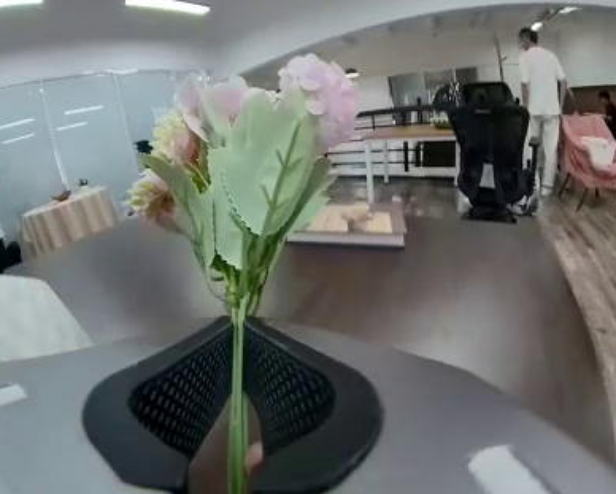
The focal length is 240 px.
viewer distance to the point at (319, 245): 49 centimetres
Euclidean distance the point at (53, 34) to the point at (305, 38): 364 centimetres
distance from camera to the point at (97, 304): 34 centimetres
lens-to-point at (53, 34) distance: 115 centimetres
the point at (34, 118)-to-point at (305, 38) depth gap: 128 centimetres
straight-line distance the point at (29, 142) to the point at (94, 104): 104 centimetres
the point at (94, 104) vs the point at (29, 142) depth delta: 56 centimetres
